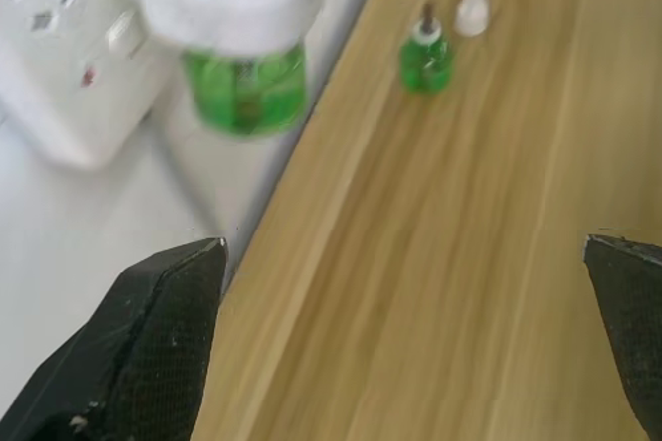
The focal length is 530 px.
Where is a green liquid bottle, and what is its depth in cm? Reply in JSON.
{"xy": [427, 52], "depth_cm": 37.9}
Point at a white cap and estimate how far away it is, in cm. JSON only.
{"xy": [475, 12], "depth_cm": 41.8}
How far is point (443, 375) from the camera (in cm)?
31.8
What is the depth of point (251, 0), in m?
0.141
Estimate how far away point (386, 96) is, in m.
0.407
